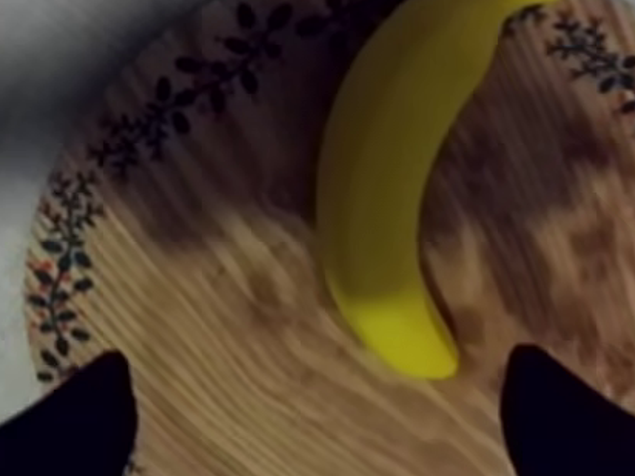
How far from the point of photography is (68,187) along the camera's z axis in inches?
7.13

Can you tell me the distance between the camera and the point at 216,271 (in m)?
0.21

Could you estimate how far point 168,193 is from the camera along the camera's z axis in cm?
18.8

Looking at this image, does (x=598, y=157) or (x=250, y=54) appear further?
(x=598, y=157)

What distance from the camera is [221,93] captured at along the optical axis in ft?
0.57

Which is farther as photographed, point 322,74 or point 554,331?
point 554,331

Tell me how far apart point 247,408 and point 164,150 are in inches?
4.53

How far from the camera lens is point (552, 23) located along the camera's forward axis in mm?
170

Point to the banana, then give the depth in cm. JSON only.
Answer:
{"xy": [386, 193], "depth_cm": 16.1}

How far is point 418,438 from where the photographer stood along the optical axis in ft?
0.84

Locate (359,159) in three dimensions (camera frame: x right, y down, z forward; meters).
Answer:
(0.011, -0.021, 0.158)

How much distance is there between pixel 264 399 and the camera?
0.778 ft

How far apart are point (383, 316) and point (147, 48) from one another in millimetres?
107

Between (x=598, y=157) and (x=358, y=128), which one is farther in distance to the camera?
(x=598, y=157)

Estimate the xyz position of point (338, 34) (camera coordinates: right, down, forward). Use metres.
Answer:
(0.006, -0.060, 0.169)

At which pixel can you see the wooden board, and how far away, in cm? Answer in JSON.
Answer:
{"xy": [194, 301], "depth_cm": 21.2}

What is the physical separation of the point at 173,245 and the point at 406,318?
0.265 feet

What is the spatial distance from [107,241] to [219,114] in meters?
0.06

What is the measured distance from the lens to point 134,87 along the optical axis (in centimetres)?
16.9
